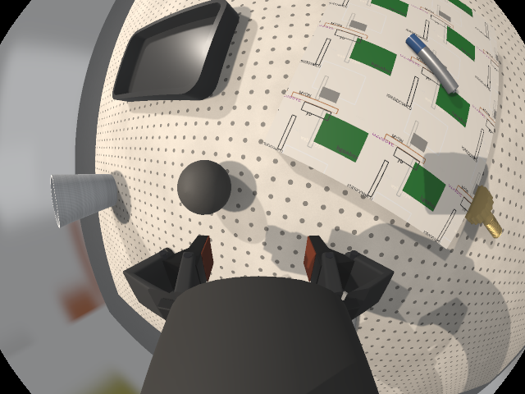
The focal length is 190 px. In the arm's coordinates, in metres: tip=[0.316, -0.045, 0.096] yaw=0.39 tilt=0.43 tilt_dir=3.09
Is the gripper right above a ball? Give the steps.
Ball: at (203, 187)
Where the gripper would land: (275, 232)
Error right in the image ≈ -0.039 m
Error up in the image ≈ 0.040 m
Image right, in the arm's axes = (cos(yaw), sin(yaw)) = (cos(0.39), sin(0.39)) = (0.925, 0.380)
Image up, in the arm's axes = (-sin(yaw), cos(yaw)) = (-0.380, 0.925)
Move = error right × image right + error up × image up = -0.039 × (0.925, 0.380) + 0.040 × (-0.380, 0.925) = (-0.051, 0.022) m
Goal = tip + move = (0.316, -0.045) + (-0.051, 0.022) = (0.265, -0.023) m
Length of the move = √((-0.051)² + 0.022²) = 0.056 m
Lined up (within 0.02 m)? 0.056 ≥ 0.02, so no
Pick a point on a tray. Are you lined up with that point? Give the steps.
Tray: at (177, 55)
Where the gripper would land: (275, 232)
Error right in the image ≈ -0.113 m
Error up in the image ≈ 0.184 m
Image right, in the arm's axes = (cos(yaw), sin(yaw)) = (cos(0.39), sin(0.39)) = (0.925, 0.380)
Image up, in the arm's axes = (-sin(yaw), cos(yaw)) = (-0.380, 0.925)
Move = error right × image right + error up × image up = -0.113 × (0.925, 0.380) + 0.184 × (-0.380, 0.925) = (-0.174, 0.127) m
Goal = tip + move = (0.316, -0.045) + (-0.174, 0.127) = (0.142, 0.082) m
Length of the move = √((-0.174)² + 0.127²) = 0.215 m
Lined up (within 0.02 m)? 0.215 ≥ 0.02, so no
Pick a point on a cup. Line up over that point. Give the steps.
Cup: at (81, 195)
Where the gripper would land: (275, 232)
Error right in the image ≈ -0.253 m
Error up in the image ≈ 0.025 m
Image right, in the arm's axes = (cos(yaw), sin(yaw)) = (cos(0.39), sin(0.39)) = (0.925, 0.380)
Image up, in the arm's axes = (-sin(yaw), cos(yaw)) = (-0.380, 0.925)
Move = error right × image right + error up × image up = -0.253 × (0.925, 0.380) + 0.025 × (-0.380, 0.925) = (-0.244, -0.073) m
Goal = tip + move = (0.316, -0.045) + (-0.244, -0.073) = (0.072, -0.118) m
Length of the move = √((-0.244)² + (-0.073)²) = 0.255 m
Lined up already (within 0.02 m)? 0.255 ≥ 0.02, so no
